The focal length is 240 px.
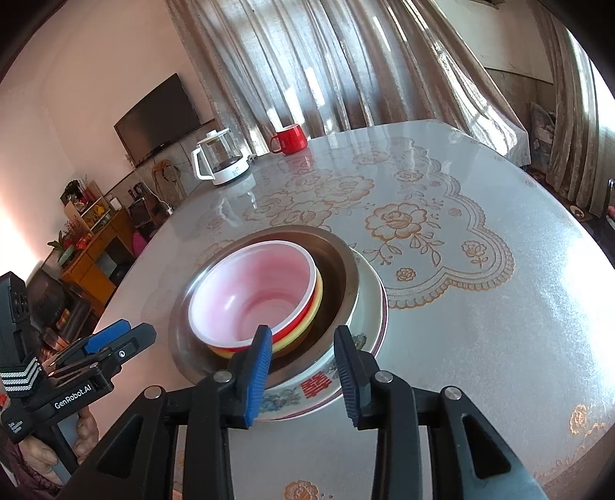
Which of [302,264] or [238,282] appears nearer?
[302,264]

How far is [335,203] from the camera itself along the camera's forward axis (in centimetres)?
39.0

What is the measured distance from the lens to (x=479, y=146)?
1.326ft

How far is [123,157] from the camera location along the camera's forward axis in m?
1.852

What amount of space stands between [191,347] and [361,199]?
0.328 metres

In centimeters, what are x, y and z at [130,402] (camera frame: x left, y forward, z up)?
(23.2, 21.8, -18.1)

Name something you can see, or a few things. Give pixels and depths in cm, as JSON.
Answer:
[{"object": "wide shallow steel bowl", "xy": [338, 265], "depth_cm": 18.8}, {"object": "yellow bowl", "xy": [316, 306], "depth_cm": 16.8}]

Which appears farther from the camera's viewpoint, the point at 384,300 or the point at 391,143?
the point at 391,143

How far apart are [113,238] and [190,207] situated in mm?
2456

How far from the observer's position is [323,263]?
20.2 cm

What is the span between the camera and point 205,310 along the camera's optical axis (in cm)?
19.9

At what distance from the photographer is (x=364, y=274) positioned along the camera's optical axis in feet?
0.671

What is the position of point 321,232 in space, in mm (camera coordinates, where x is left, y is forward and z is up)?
(-18, 219, 34)

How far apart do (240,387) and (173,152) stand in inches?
97.87

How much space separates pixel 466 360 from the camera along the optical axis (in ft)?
0.492

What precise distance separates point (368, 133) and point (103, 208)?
3.290 metres

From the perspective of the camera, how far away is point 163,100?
1455 millimetres

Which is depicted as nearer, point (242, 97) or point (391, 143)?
point (391, 143)
